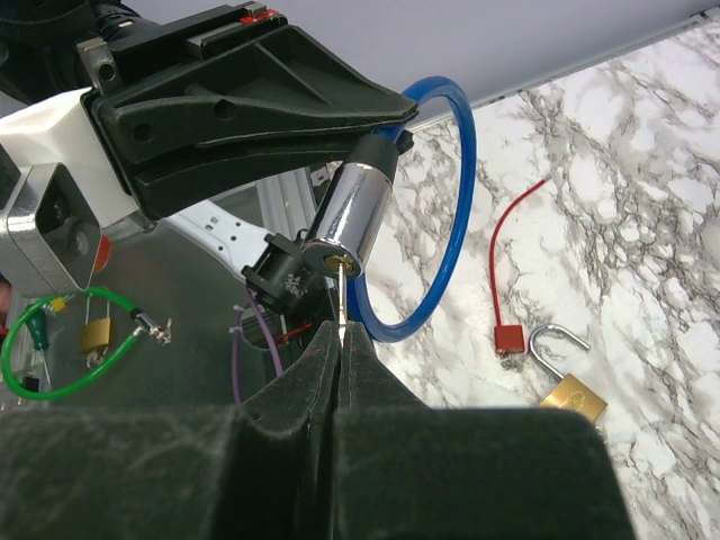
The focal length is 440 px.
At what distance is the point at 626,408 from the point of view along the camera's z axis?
48.0 centimetres

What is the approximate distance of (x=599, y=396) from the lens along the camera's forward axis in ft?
1.575

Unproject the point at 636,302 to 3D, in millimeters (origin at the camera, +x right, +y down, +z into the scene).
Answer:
(328, 36, 525)

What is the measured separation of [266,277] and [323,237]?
1.189ft

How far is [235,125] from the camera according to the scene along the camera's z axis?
0.185 m

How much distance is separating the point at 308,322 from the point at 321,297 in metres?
0.040

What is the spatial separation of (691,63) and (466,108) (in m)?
0.617

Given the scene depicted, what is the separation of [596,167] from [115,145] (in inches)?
24.45

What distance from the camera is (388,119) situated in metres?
0.191

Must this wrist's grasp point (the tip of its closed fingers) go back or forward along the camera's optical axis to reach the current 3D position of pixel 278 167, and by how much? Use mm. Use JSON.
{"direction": "forward", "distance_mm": 56}

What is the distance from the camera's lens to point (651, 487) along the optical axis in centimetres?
44.4

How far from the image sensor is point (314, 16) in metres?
0.581

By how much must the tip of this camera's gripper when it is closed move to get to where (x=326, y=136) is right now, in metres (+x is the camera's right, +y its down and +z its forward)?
(-0.010, -0.080, 0.049)

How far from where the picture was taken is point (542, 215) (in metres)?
0.605

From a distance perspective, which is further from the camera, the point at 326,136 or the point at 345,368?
the point at 326,136

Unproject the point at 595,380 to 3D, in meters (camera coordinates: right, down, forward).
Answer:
(0.266, 0.124, 0.500)

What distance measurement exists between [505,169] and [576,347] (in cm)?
27.7

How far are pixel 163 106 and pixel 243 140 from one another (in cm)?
3.4

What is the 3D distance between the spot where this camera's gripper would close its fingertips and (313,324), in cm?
47.4

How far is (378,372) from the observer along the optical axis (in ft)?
0.320

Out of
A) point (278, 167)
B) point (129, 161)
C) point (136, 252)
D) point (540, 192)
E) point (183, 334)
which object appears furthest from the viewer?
point (136, 252)

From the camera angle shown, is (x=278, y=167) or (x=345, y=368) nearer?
(x=345, y=368)

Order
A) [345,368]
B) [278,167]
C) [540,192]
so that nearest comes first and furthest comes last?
[345,368] < [278,167] < [540,192]

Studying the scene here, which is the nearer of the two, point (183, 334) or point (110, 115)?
point (110, 115)

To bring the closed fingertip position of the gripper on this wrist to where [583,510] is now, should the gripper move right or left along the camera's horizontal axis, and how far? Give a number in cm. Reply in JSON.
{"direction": "right", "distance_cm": 2.1}

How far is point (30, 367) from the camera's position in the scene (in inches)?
27.88

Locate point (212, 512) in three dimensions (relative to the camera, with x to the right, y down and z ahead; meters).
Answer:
(-0.011, 0.017, 0.032)
